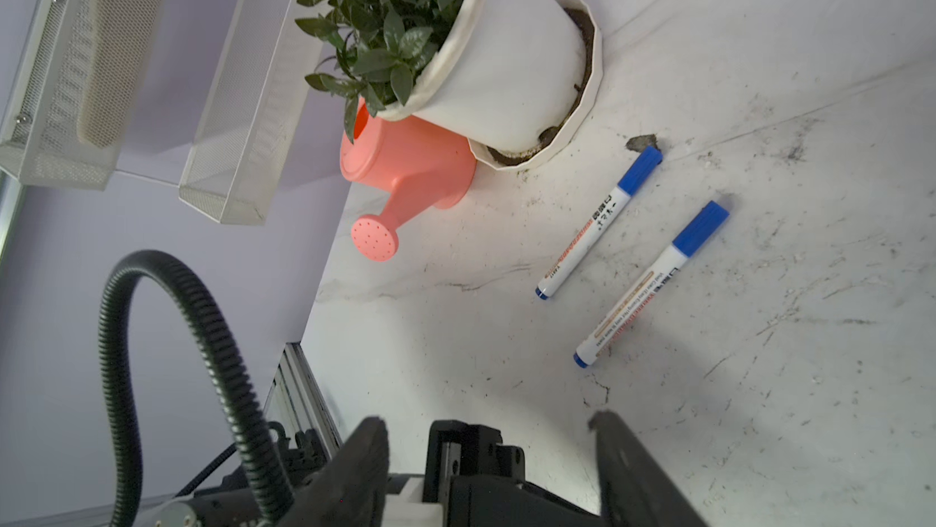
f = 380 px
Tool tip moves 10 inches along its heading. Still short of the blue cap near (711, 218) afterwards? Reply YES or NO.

NO

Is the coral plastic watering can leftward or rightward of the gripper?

left

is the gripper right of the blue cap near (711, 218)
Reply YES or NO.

NO

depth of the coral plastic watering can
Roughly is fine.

15 inches

